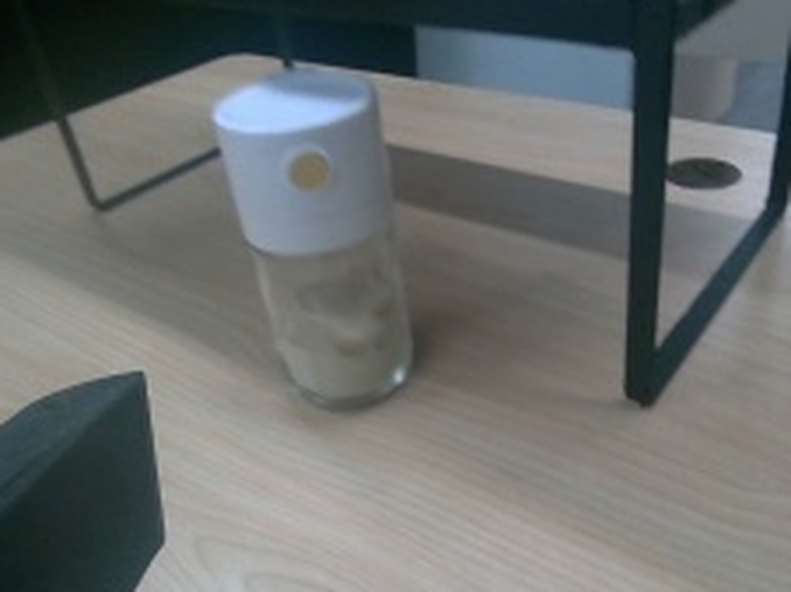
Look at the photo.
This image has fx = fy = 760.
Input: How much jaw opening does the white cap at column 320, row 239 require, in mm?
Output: Around 68mm, I'd say.
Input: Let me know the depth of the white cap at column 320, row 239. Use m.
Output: I'd estimate 0.342m.
